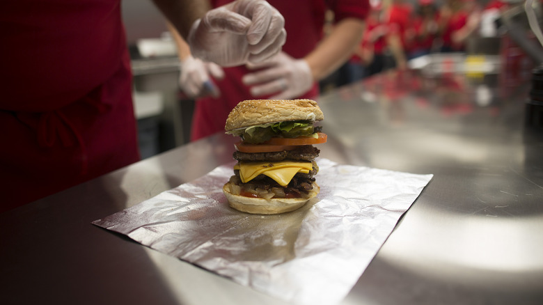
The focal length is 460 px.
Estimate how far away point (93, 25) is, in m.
0.595
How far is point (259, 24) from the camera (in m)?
0.604
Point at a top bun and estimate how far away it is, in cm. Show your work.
Position in the image: (271, 112)
Edges: (228, 116), (319, 108)
Span in pixels = sqrt((319 - 228)^2 + (116 - 108)^2) = 91 px
Physical span ≈ 10.1 cm
Depth = focal length * physical span / span in pixels = 460 * 10.1 / 91 = 51.1 cm
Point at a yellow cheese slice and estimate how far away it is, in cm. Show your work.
Position in the image: (273, 170)
Edges: (234, 168), (312, 168)
Span in pixels = 312 - 234 = 78 px
Physical span ≈ 8.6 cm
Depth = focal length * physical span / span in pixels = 460 * 8.6 / 78 = 50.7 cm
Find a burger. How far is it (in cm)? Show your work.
Position in the image: (274, 155)
Edges: (262, 212), (285, 99)
Span in pixels = sqrt((285 - 262)^2 + (212 - 99)^2) = 115 px
Physical span ≈ 12.8 cm
Depth = focal length * physical span / span in pixels = 460 * 12.8 / 115 = 51.2 cm
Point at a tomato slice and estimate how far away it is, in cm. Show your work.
Position in the image: (298, 140)
Edges: (264, 143), (327, 137)
Span in pixels = sqrt((327 - 264)^2 + (143 - 137)^2) = 63 px
Physical span ≈ 7.1 cm
Depth = focal length * physical span / span in pixels = 460 * 7.1 / 63 = 51.8 cm
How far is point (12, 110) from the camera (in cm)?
57.6
